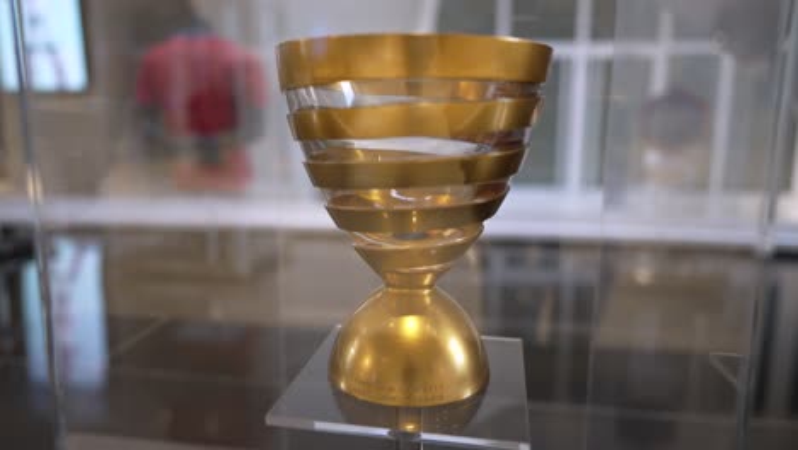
> Estimate the distance that separates the golden trophy at 411,188 and pixel 444,324. [cm] A rough figure will do.
20
> In this picture, how far from the camera is pixel 474,123? [cm] A rough figure will do.
96
> Please determine how far apart the gold metal band at 410,58 and the domed gold base at 410,350 are. [cm] A rough figure will do.
36
> In this picture, how far from the camera is the golden trophy? [cm] A rough figure will do.
98
> Tell me if the gold metal band at 410,58 is nearer to the camera than 40 centimeters. True or false?
false
> distance camera the domed gold base
[cm] A rough figure will do.
103
> Would you say pixel 444,324 sits under 200 centimeters away from the camera? True or false?
true
